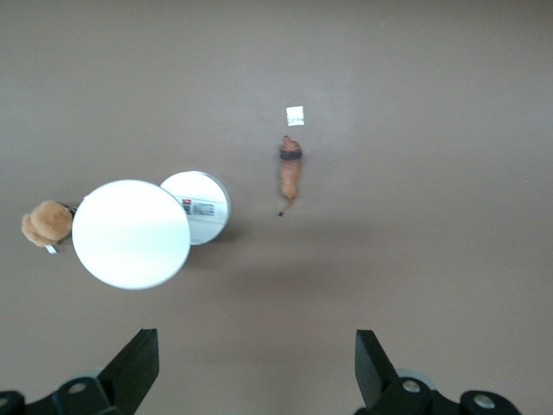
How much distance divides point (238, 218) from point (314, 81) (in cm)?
25.3

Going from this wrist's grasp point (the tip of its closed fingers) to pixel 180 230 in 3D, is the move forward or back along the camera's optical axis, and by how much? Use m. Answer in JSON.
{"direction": "forward", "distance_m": 0.192}

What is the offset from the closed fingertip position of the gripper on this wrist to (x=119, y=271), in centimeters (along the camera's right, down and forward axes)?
(-15.9, 0.1, 18.9)

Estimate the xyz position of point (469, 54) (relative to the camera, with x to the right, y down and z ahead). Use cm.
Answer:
(29.9, -24.6, 52.2)

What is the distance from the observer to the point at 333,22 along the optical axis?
516 millimetres

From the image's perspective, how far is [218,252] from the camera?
57.5 centimetres

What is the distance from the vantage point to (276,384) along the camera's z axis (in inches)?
24.13

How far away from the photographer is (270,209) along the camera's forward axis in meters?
0.563

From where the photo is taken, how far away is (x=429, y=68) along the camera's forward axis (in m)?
0.525

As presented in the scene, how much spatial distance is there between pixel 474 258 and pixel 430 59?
340 millimetres

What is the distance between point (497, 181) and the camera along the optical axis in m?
0.552

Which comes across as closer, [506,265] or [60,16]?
[60,16]

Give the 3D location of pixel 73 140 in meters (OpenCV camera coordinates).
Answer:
(-0.340, -0.117, 0.547)

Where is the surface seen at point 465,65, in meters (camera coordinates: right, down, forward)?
(0.294, -0.231, 0.524)

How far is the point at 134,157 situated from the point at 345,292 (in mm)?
424

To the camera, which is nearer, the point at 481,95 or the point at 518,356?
the point at 481,95

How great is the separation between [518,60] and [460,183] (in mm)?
207

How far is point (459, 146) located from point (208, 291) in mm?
487

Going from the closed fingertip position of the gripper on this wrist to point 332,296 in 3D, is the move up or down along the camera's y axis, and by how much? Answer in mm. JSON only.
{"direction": "down", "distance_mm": 88}

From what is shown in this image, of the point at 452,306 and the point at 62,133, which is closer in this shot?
the point at 62,133

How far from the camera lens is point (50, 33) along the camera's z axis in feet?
1.710

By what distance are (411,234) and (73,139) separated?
0.585 meters

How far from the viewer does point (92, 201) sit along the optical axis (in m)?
0.337

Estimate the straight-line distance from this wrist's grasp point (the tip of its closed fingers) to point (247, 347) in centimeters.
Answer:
47.6

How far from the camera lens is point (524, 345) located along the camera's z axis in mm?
597
